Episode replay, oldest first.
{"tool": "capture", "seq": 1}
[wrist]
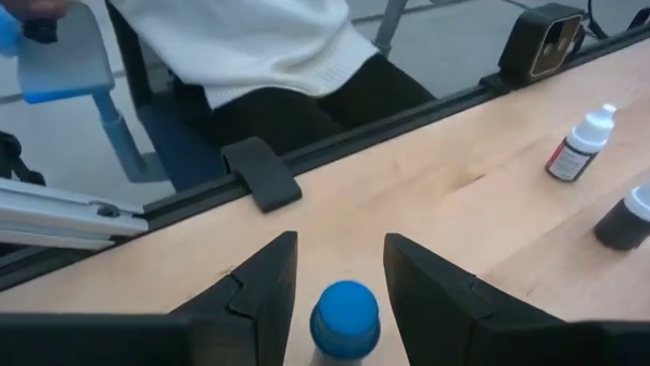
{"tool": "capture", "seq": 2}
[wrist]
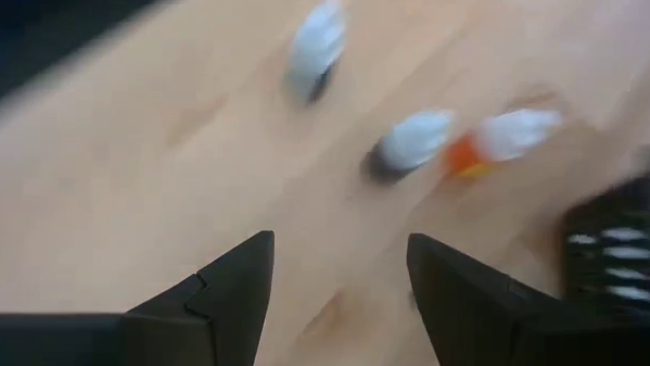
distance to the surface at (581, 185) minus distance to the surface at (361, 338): 35mm
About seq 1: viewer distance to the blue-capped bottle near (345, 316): 92mm
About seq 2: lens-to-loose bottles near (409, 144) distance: 122mm
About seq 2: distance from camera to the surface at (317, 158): 159mm
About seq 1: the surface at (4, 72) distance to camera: 1589mm
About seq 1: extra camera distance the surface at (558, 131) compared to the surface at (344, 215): 61mm
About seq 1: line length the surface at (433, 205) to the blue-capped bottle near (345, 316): 126mm
